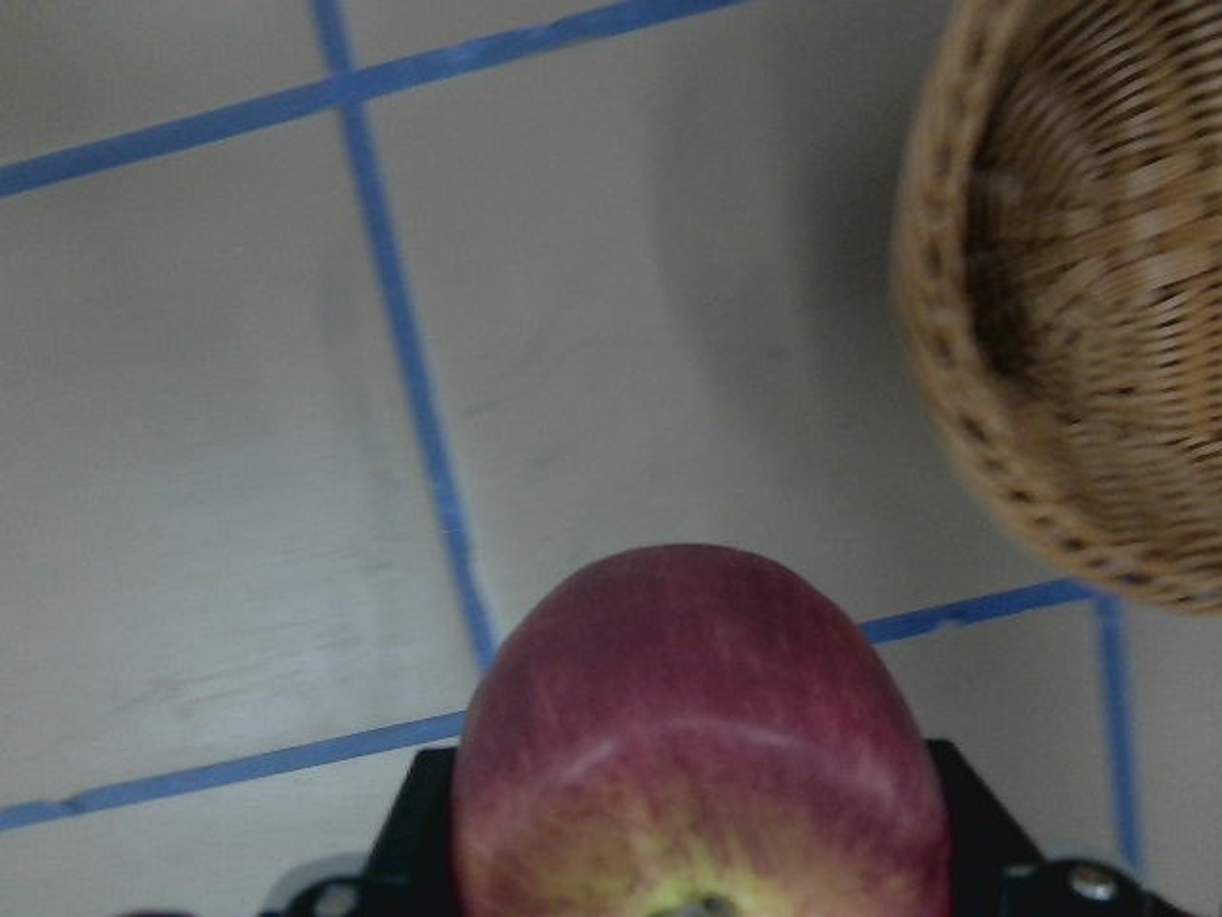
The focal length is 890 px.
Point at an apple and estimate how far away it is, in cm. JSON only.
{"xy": [694, 744], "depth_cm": 10.8}
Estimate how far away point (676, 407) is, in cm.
32.6
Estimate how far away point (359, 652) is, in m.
0.34
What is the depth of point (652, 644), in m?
0.12
